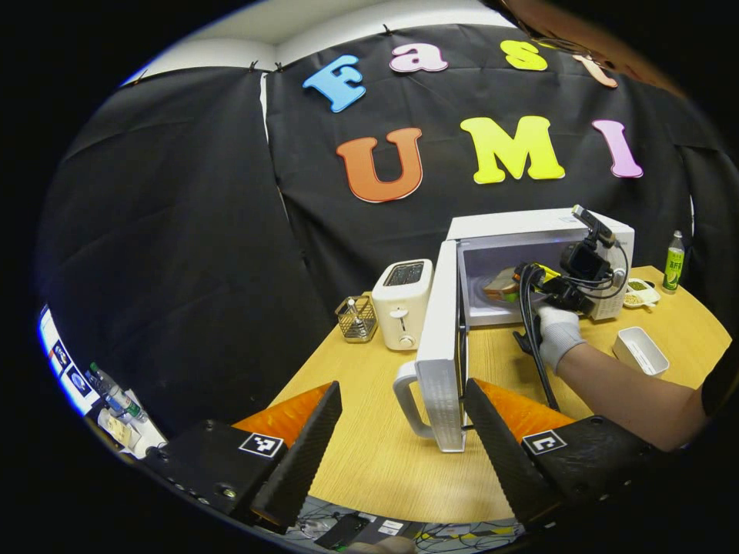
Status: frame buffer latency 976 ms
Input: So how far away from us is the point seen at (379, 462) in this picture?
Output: 0.25 metres
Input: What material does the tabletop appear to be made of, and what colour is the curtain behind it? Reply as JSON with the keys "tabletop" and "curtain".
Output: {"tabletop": "wood", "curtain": "black"}
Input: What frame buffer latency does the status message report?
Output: The reported frame buffer latency is 976 ms.
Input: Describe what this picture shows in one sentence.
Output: A fisheye view from a gripper shows a person's gloved hand with a camera-equipped device reaching into an open white microwave on a table, beside a white toaster and in front of a dark curtain with colourful letters.
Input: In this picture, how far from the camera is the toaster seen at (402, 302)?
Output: 0.45 metres
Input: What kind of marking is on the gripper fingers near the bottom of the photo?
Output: Each finger has a square black-and-white fiducial marker on it.
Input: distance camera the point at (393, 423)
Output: 0.32 metres
